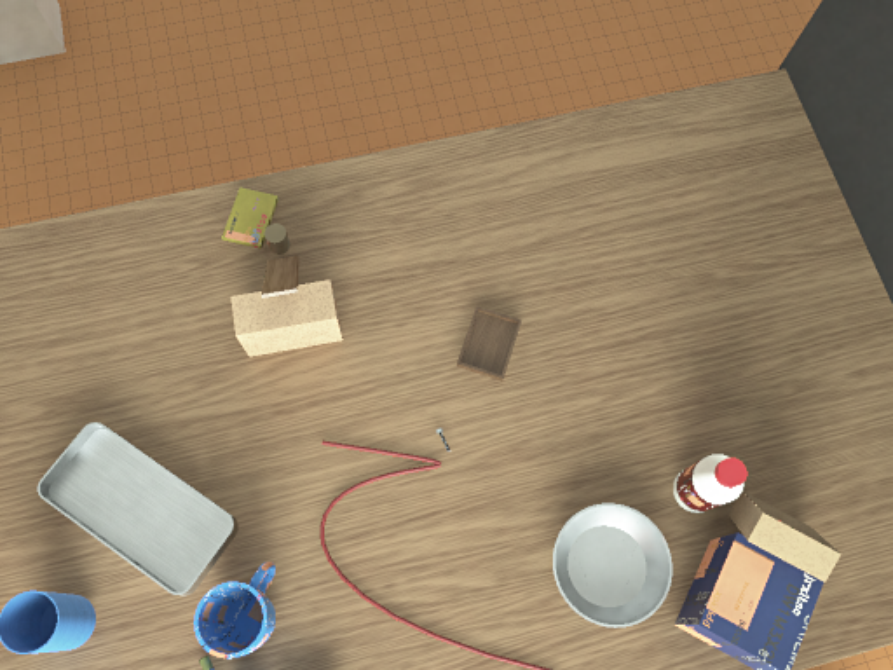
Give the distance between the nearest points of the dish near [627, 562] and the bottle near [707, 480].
4.9 cm.
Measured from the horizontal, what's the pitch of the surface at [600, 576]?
0 deg.
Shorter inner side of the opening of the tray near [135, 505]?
9.8 cm.
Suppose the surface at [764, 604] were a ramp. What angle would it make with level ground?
0 deg.
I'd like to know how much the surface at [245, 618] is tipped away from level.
0 deg.
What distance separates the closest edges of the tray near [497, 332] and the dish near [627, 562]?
18.2 cm.
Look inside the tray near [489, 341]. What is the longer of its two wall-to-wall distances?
7.3 cm.
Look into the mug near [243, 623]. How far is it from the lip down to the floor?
8.8 cm.
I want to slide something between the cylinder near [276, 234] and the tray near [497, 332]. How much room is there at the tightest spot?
25.4 cm.
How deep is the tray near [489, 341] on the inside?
0.8 cm.
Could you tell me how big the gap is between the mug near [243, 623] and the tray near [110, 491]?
3.6 cm.
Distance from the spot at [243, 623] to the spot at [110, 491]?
22.0 cm.
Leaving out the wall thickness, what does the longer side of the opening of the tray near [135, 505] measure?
21.0 cm.
